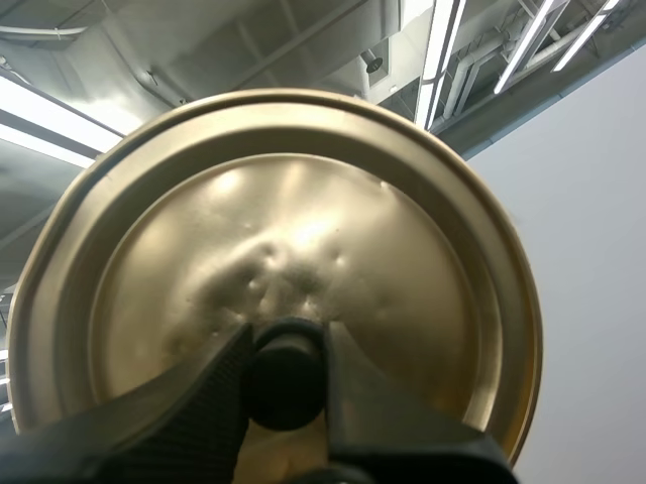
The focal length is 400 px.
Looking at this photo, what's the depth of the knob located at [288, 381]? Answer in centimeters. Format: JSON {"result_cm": 10.8}
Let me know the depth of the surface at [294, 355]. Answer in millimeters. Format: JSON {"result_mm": 108}
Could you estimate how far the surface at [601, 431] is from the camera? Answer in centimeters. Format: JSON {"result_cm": 48.3}
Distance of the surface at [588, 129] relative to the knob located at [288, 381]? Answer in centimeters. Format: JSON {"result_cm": 62.6}
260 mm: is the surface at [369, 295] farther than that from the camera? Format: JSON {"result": false}
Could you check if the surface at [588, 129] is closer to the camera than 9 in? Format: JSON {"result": false}
